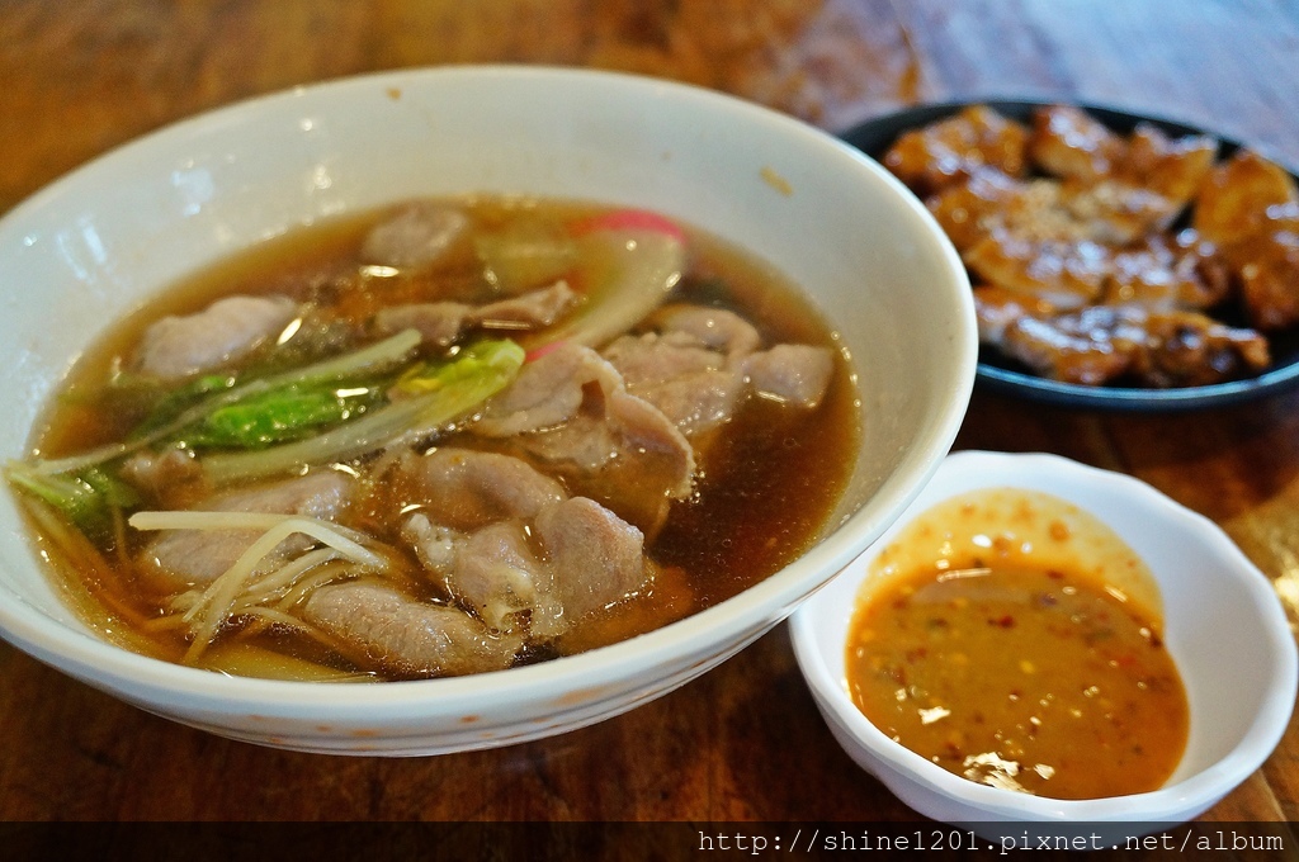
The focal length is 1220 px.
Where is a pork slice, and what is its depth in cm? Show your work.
Pixel: (409, 633)
Endpoints: (302, 606), (511, 658)
Apparent size = √((511 - 302)² + (658 - 606)²) = 215 px
Actual size ≈ 3.8 cm
Distance from the camera = focal length · actual size / apparent size = 1220 · 3.8 / 215 = 21.6 cm
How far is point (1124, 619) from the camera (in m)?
0.241
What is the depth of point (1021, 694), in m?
0.224
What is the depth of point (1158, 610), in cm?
24.2
